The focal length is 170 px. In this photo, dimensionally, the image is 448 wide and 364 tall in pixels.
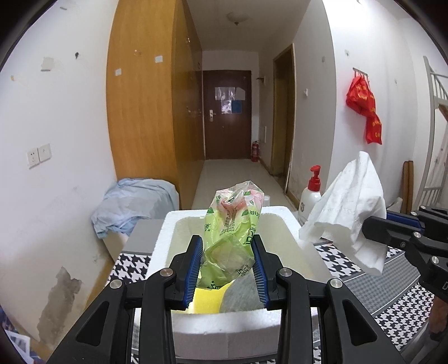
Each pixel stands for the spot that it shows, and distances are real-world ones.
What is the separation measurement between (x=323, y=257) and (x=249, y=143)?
3.632 meters

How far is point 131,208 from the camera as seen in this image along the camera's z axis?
40.00 inches

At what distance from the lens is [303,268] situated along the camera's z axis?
0.155m

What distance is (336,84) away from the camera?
94.8cm

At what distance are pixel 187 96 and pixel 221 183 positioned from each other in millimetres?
1398

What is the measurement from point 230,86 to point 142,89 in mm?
2704

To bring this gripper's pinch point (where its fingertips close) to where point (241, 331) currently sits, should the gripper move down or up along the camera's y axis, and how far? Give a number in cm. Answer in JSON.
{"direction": "down", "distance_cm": 6.4}

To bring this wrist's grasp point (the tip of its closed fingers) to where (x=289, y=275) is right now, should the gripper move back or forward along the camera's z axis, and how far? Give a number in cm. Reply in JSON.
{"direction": "back", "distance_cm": 5.5}

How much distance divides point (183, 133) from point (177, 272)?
65.67 inches

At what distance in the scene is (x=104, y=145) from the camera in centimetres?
110.6

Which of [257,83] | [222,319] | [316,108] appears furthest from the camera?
[257,83]

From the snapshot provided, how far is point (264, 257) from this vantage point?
0.304 ft

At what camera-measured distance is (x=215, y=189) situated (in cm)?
246.1

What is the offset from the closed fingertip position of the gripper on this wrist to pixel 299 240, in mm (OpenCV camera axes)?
(86, 19, 53)

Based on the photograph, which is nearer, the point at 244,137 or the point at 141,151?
the point at 141,151

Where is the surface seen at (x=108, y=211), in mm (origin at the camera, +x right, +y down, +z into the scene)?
(-797, 114, 974)

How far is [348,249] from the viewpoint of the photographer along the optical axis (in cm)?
10.1

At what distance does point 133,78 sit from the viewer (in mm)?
964

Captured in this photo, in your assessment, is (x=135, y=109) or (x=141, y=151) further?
(x=141, y=151)

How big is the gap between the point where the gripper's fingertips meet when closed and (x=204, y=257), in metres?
0.030

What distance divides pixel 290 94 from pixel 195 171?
1766 mm

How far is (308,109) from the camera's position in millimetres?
1459

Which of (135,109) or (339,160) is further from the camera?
(339,160)

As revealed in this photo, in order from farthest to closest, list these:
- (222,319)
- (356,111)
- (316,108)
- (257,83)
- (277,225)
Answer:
1. (257,83)
2. (316,108)
3. (356,111)
4. (277,225)
5. (222,319)

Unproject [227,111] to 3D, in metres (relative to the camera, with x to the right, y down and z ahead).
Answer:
(0.051, -1.774, 3.399)

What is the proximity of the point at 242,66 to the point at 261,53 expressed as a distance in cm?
51.9

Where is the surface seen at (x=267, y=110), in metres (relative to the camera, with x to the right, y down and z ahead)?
(0.765, -1.535, 2.826)
